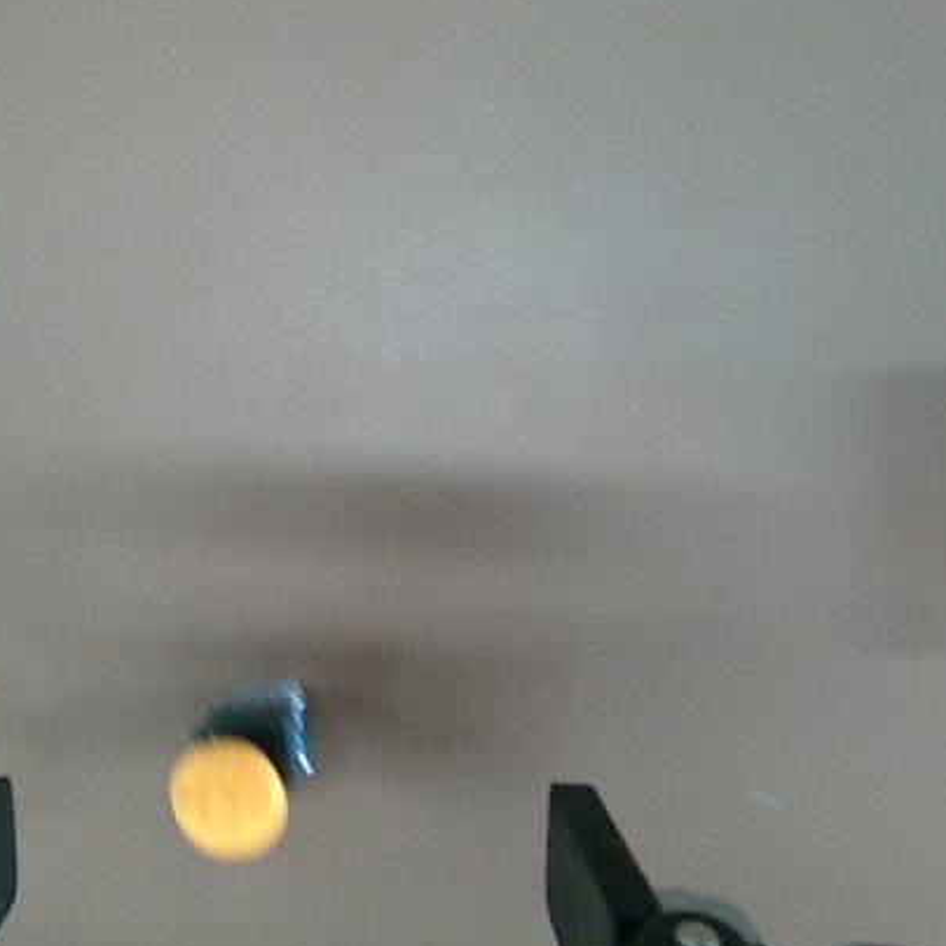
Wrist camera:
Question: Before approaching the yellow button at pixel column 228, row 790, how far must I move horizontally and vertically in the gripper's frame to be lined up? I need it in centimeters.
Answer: 2.9 cm to the left, 6.1 cm down

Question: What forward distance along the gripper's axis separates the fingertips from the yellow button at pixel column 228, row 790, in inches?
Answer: 5.3 in

